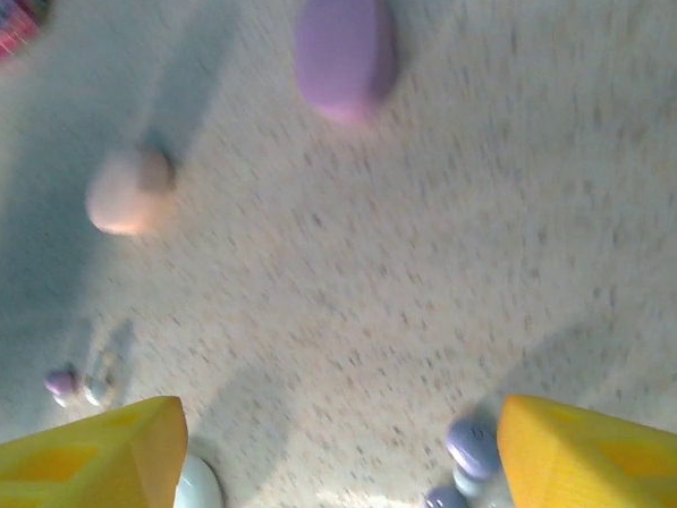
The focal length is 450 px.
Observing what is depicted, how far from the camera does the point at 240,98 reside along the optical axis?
243 mm

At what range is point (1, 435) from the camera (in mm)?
371

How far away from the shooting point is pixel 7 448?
0.069 m

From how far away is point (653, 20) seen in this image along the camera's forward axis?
0.480 feet

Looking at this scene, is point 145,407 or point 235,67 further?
point 235,67

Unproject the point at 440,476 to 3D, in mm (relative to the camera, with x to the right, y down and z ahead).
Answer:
(41, 89, 176)

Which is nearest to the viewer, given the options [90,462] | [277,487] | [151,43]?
[90,462]

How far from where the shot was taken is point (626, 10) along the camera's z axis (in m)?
0.150

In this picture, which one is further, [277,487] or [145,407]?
[277,487]

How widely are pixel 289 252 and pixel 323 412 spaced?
7.8cm

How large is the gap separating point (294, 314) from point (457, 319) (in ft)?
0.263

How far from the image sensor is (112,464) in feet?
0.216

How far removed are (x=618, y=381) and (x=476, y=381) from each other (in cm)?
4.7

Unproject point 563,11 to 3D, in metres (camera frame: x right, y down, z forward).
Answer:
(0.082, -0.088, 0.161)

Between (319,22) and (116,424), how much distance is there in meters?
0.171

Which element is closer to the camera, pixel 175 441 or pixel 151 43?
pixel 175 441

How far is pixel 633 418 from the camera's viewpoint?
14.4cm

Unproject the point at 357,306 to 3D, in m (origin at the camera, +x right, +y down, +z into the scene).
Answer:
(0.009, 0.024, 0.199)

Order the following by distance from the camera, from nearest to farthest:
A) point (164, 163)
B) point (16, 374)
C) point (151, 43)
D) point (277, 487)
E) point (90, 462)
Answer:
point (90, 462) < point (277, 487) < point (164, 163) < point (151, 43) < point (16, 374)

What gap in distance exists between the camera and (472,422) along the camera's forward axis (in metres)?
0.163

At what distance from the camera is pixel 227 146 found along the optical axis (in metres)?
0.247

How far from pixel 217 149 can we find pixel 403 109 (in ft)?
0.372

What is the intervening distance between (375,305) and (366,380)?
1.30 inches
